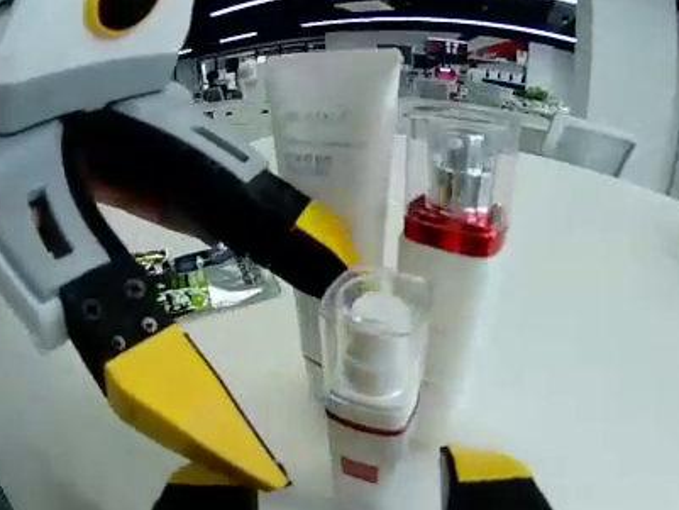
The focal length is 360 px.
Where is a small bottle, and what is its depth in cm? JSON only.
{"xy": [376, 309], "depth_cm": 9.6}
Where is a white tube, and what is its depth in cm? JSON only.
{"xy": [331, 97], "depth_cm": 12.3}
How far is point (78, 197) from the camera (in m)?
0.074
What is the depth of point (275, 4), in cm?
404.0
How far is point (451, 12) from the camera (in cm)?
393.1
